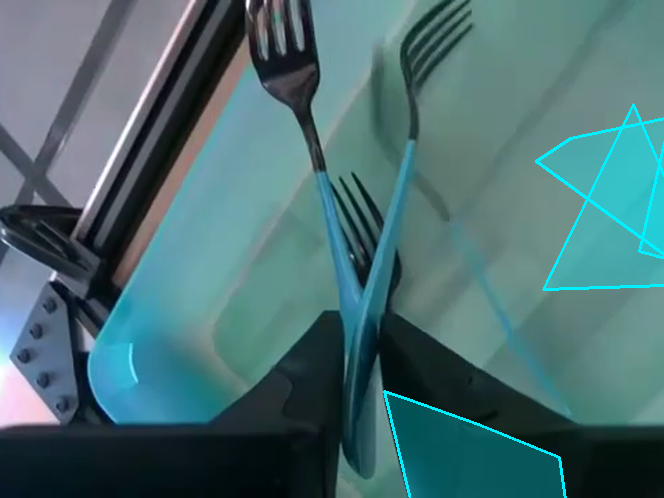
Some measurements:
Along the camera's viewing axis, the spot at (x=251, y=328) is 22.0 cm out.
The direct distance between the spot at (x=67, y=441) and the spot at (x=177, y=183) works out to 22.0 cm.
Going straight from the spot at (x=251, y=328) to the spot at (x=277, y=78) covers 12.6 cm.
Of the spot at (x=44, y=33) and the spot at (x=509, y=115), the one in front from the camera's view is the spot at (x=509, y=115).
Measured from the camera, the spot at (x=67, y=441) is 3.4 cm away.
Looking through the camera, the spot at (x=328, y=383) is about 6.9 cm away.
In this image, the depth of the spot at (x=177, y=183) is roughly 23.9 cm.
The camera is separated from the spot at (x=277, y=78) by 13.6 cm.
